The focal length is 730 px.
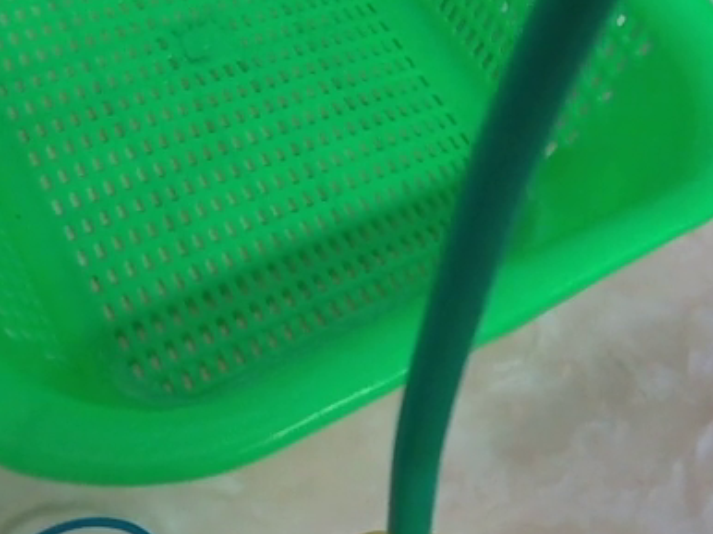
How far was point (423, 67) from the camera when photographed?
1.104 ft

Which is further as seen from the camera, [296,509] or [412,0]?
[412,0]

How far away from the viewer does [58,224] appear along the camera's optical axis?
0.271 m

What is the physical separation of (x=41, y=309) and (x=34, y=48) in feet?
0.415

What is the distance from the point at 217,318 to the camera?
0.874ft

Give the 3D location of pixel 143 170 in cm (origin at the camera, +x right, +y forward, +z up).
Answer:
(-8.3, 29.0, 3.7)

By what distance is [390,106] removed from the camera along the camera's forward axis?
0.323 m

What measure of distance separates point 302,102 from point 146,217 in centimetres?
8.4

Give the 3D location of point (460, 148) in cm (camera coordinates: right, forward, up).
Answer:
(4.6, 31.8, 5.1)

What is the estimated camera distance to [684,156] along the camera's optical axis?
228 millimetres

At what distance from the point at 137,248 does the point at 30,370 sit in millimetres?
101

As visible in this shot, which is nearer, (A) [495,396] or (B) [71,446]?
(B) [71,446]

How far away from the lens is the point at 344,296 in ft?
0.913

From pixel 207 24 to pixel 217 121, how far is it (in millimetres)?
52

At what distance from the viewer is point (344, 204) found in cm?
29.7

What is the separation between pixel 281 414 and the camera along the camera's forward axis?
15.8 centimetres

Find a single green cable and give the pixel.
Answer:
(466, 281)

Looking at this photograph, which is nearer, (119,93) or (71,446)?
(71,446)
